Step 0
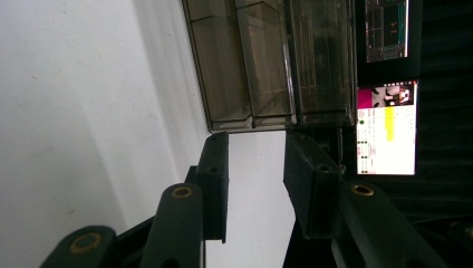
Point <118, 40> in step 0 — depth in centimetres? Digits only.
11.7
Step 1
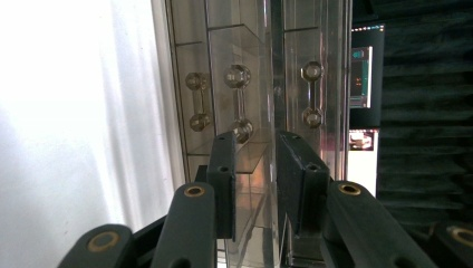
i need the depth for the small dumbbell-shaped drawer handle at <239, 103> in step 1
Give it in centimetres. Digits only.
12.7
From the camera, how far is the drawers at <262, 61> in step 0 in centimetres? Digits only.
15.9
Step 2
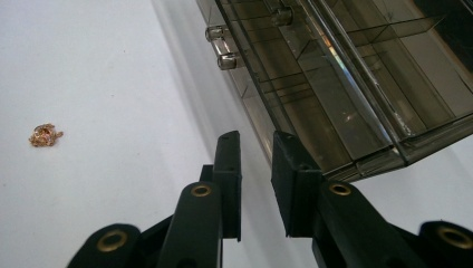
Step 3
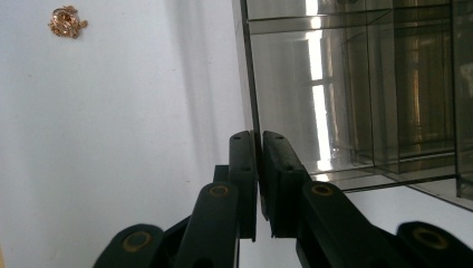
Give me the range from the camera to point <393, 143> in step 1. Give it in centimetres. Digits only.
154.3
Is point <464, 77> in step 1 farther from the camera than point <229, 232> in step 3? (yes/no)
yes
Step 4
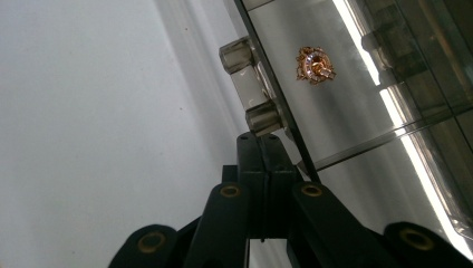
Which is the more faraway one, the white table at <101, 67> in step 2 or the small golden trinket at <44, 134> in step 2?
white table
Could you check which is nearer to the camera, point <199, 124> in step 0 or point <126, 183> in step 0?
point <126, 183> in step 0
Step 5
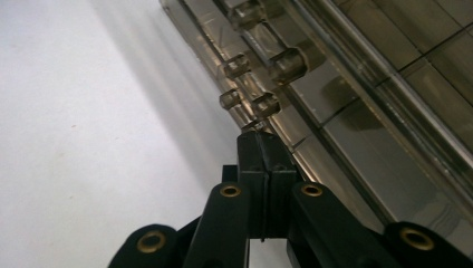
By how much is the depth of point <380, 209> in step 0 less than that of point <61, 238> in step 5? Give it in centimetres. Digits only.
7.7
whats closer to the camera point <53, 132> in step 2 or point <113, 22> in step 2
point <53, 132> in step 2
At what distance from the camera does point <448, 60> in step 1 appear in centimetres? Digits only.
135.5
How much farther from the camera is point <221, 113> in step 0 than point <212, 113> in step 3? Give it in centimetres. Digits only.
2.5
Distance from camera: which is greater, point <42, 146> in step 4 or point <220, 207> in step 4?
point <42, 146> in step 4
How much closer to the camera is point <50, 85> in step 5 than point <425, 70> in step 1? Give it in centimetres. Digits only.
123.2
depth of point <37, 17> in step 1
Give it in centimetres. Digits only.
7.8
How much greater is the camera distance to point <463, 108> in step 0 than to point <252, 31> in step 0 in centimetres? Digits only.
121.7
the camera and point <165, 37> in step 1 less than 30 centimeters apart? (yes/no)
yes
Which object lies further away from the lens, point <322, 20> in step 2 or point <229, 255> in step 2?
point <229, 255> in step 2
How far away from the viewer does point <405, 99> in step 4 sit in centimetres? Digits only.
13.2
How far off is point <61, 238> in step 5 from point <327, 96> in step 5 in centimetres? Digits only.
15.9
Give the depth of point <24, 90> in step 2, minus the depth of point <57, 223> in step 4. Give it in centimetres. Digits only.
6.0
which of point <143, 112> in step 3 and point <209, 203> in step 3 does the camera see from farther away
point <143, 112> in step 3
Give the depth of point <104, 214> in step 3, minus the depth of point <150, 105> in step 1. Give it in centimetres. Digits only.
2.1
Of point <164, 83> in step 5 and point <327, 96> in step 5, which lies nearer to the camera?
point <327, 96> in step 5
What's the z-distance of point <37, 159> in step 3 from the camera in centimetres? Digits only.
14.9
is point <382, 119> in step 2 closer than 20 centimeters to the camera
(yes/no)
yes
